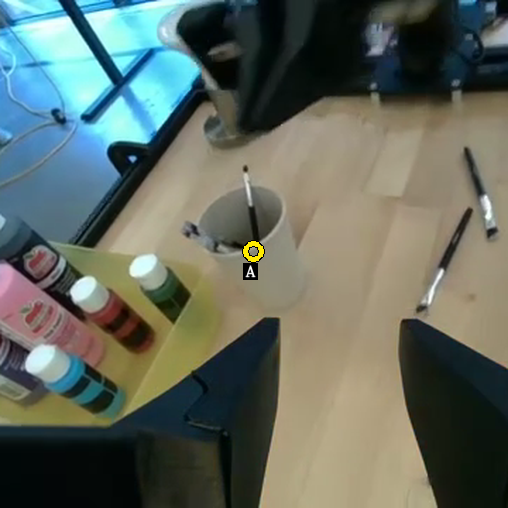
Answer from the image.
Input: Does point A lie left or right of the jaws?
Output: left
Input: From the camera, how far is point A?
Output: 0.372 m
